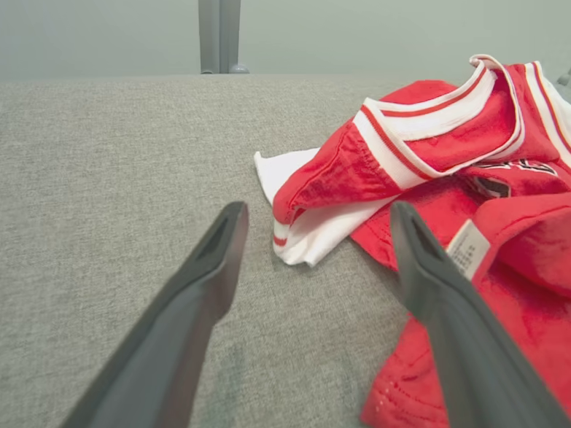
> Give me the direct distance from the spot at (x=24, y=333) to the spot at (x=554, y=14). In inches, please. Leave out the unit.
44.7
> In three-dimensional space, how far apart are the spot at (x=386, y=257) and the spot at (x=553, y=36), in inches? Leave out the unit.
40.7
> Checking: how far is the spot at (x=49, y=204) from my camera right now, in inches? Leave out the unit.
7.5
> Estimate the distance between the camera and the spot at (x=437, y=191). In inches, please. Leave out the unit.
8.2
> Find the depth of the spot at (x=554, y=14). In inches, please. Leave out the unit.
30.9
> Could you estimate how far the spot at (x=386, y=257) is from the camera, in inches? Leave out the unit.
7.1
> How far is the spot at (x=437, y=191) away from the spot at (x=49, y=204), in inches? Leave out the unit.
8.5
